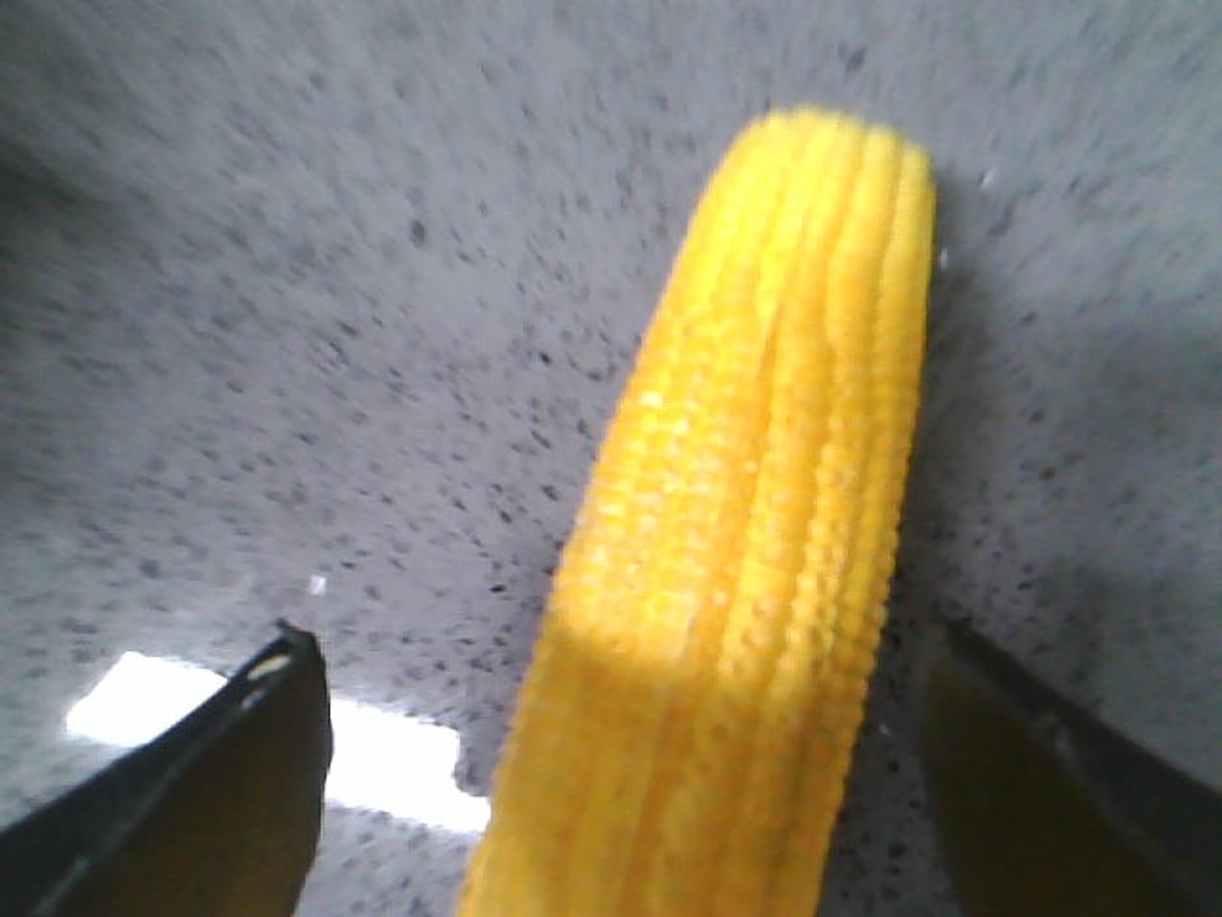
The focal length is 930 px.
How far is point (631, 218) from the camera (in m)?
0.197
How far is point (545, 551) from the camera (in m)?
0.185
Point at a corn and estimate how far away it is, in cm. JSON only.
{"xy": [673, 772], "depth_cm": 12.7}
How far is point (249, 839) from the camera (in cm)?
8.4
